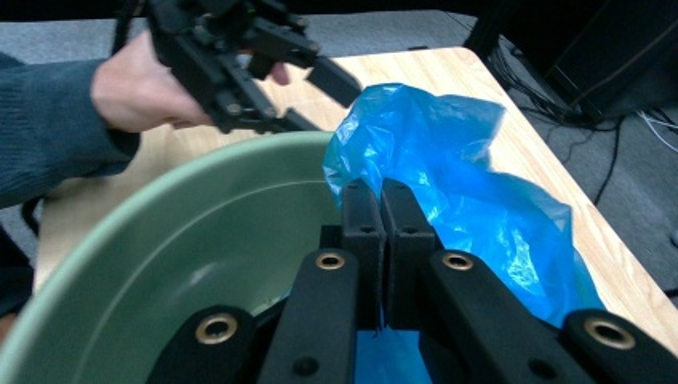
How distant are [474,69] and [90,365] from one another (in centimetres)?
58.4

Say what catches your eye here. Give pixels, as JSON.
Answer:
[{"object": "bag", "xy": [446, 160]}]

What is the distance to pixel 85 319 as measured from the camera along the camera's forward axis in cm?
13.2

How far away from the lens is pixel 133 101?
238 mm

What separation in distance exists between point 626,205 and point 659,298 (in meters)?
1.137

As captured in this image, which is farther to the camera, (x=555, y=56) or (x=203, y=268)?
(x=555, y=56)

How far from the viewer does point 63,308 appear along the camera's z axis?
121 mm

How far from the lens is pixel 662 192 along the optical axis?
1.326 m

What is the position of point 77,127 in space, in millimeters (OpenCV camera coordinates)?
(-191, -47, 253)

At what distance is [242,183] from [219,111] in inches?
1.97

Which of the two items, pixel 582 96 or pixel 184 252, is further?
pixel 582 96

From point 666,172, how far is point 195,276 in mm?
1850

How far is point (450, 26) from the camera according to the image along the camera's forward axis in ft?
5.709

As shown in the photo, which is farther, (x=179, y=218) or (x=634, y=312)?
(x=634, y=312)

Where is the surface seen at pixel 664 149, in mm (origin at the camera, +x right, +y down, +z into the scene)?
(1381, -178, 1463)

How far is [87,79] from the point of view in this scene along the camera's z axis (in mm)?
246

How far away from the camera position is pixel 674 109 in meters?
1.623

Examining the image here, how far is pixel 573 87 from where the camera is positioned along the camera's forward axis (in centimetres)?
135.9
